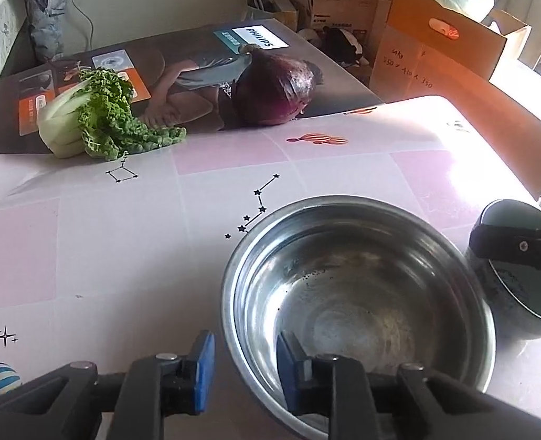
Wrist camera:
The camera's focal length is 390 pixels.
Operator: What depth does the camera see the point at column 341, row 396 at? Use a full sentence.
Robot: The point at column 341, row 396 sits 78 millimetres from the camera.
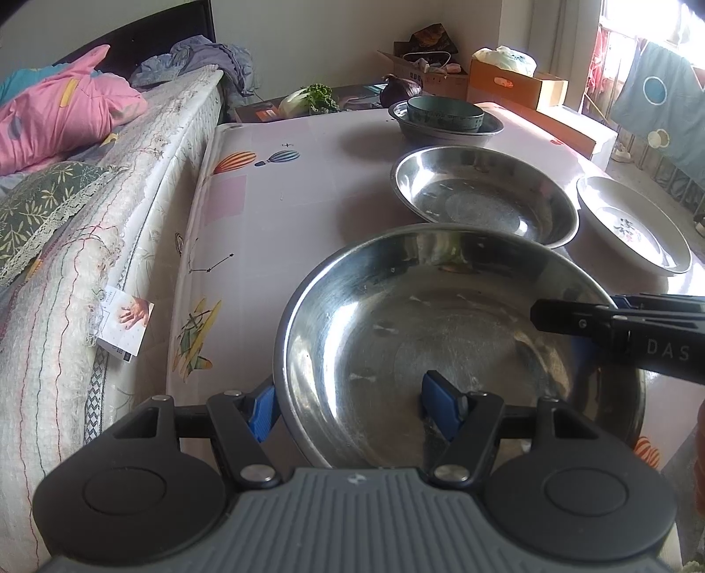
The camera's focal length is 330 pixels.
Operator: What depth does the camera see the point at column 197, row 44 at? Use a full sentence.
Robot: The point at column 197, row 44 sits 1102 millimetres from the camera.
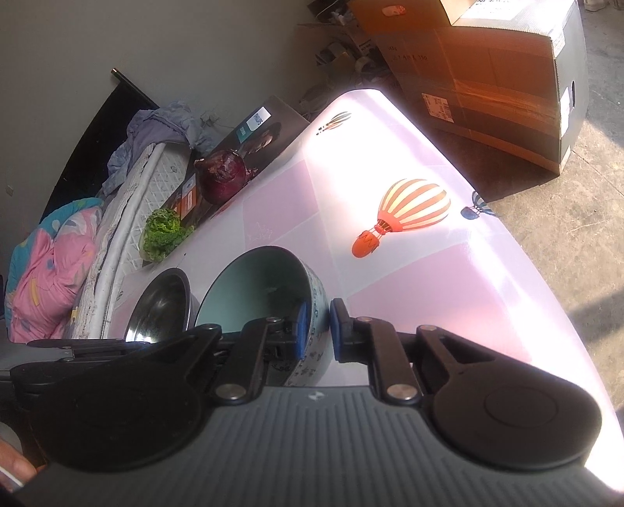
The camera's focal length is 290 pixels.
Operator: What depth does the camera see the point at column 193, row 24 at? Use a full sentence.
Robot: The point at column 193, row 24 sits 1163 millimetres from the camera.
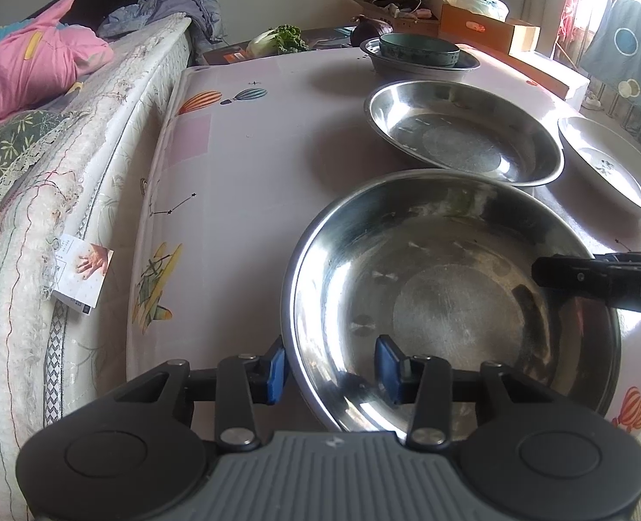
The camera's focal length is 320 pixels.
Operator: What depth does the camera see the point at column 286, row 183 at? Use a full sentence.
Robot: The point at column 286, row 183 sits 257 millimetres from the camera.
